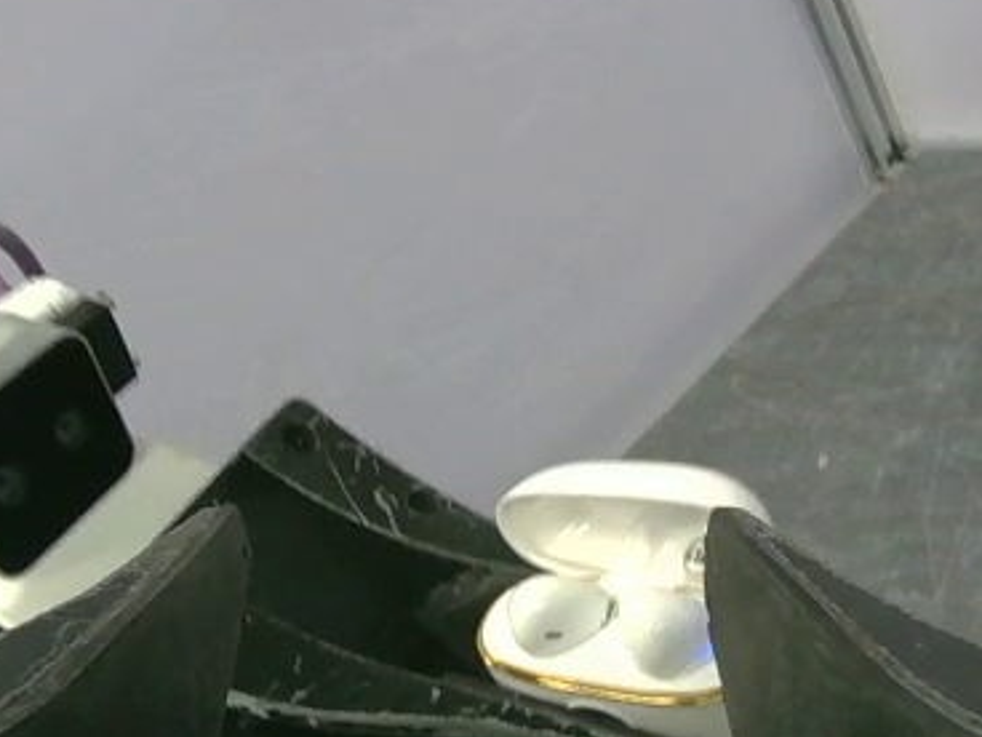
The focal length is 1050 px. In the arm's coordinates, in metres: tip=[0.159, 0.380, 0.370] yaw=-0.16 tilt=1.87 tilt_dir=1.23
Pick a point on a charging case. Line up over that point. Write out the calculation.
Charging case: at (596, 634)
Where the gripper would land: (621, 728)
Gap right in the image ≈ 0.001 m
Gap up in the image ≈ 0.014 m
Image right, in the arm's axes = (cos(yaw), sin(yaw)) = (cos(-0.16), sin(-0.16)) = (0.987, -0.159)
Image up, in the arm's axes = (-sin(yaw), cos(yaw)) = (0.159, 0.987)
Move = gap right × image right + gap up × image up = 0.001 × (0.987, -0.159) + 0.014 × (0.159, 0.987) = (0.003, 0.014) m
Target = tip + move = (0.159, 0.380) + (0.003, 0.014) = (0.162, 0.394) m
Distance to move = √(0.003² + 0.014²) = 0.014 m
Lined up already (within 0.02 m)? 0.014 < 0.02, so yes
